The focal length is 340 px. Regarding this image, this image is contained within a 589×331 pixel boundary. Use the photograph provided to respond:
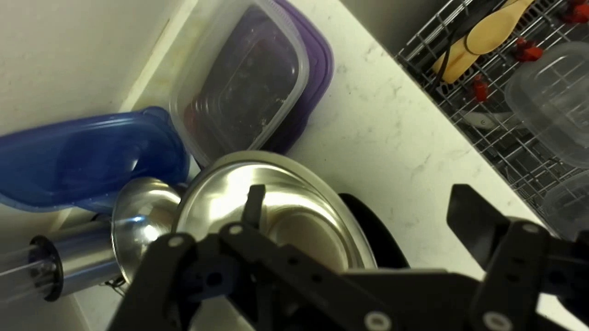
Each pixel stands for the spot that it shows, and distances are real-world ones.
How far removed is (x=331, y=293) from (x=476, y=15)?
736mm

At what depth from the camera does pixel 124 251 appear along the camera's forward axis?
0.56 metres

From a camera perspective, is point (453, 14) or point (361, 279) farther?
point (453, 14)

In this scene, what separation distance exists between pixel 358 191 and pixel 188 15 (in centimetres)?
29.7

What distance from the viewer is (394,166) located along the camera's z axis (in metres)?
0.40

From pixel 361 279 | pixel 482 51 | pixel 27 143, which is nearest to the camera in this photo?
pixel 361 279

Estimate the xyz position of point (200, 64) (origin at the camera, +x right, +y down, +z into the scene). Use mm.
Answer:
(-132, -140, 464)

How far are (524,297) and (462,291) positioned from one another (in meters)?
0.01

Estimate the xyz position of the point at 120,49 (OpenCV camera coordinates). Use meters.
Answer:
(-0.204, -0.135, 0.392)

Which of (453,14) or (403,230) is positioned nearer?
(403,230)

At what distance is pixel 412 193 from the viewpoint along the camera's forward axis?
1.285ft

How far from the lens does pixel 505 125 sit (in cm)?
64.8

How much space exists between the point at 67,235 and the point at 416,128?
1.768 ft

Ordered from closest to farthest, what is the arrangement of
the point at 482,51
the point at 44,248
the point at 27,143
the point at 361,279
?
1. the point at 361,279
2. the point at 27,143
3. the point at 44,248
4. the point at 482,51

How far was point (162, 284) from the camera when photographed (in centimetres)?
8.8

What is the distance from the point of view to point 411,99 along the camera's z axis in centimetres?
38.2

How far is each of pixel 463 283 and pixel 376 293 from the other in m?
0.03

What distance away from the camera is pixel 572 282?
4.44 inches

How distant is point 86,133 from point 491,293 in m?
0.47

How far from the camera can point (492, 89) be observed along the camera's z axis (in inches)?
25.96

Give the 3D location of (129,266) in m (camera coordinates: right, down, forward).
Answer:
(-0.276, 0.167, 0.558)

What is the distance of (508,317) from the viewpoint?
7.0 cm

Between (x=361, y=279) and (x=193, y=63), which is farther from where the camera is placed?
(x=193, y=63)
